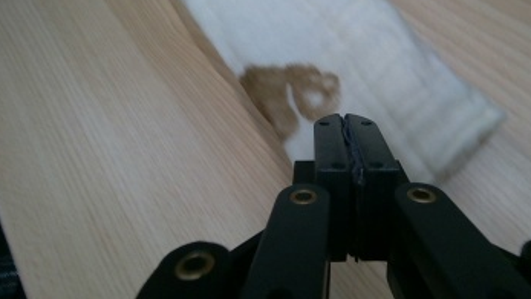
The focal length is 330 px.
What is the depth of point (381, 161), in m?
0.077
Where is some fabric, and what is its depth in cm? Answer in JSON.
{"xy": [319, 45], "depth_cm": 15.4}
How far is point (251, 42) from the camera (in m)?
0.157
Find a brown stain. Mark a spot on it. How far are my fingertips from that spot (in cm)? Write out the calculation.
Where the fingertips would meet: at (341, 137), depth ≈ 11.2 cm
Brown stain: at (314, 83), depth ≈ 14.6 cm
Forward = object depth − fingertip depth = 14.6 − 11.2 = 3.4 cm
Right of the fingertips ≈ -0.9 cm
Down from the fingertips ≈ -2.1 cm
Straight-line distance = √(forward² + right² + down²) = √(3.4² + (-0.9)² + (-2.1)²) = 4.1 cm
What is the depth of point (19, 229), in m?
0.130
